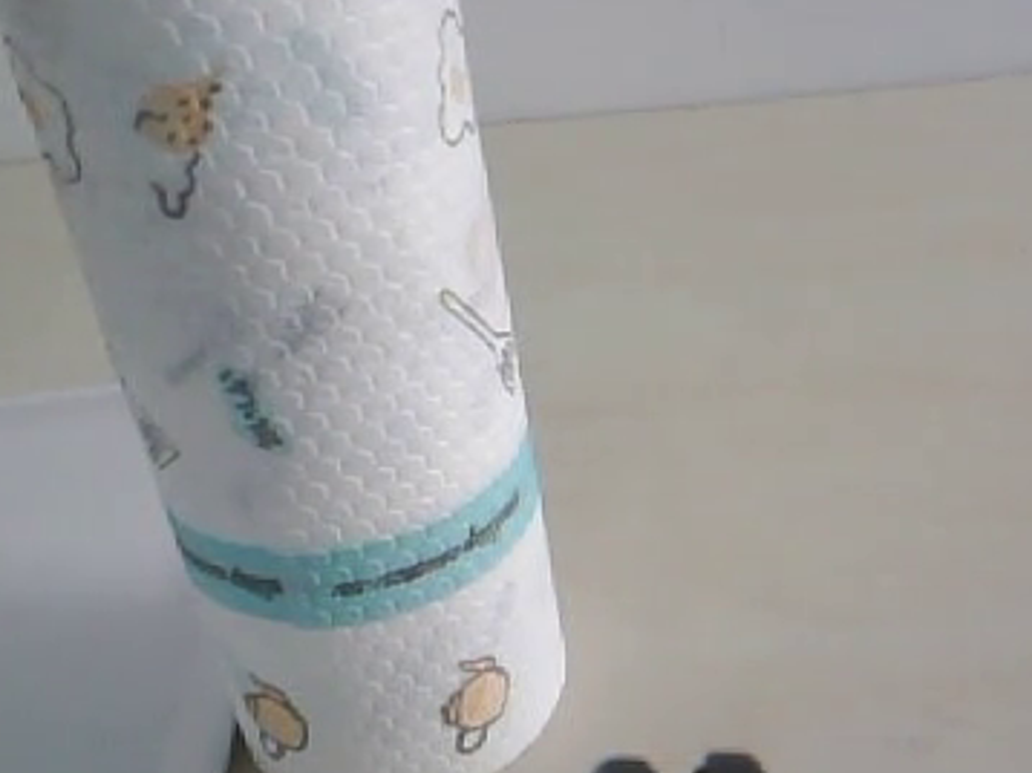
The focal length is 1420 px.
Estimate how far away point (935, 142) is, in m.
0.608
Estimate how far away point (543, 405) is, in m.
0.476
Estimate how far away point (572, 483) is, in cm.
43.9
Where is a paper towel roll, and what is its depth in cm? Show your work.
Location: (304, 336)
Opposite edges: (108, 353), (494, 219)
Apparent span = √((494 - 108)² + (353 - 219)²) = 409 px
Real span ≈ 7.9 cm
Depth = focal length × real span / apparent span = 1420 × 7.9 / 409 = 27.4 cm
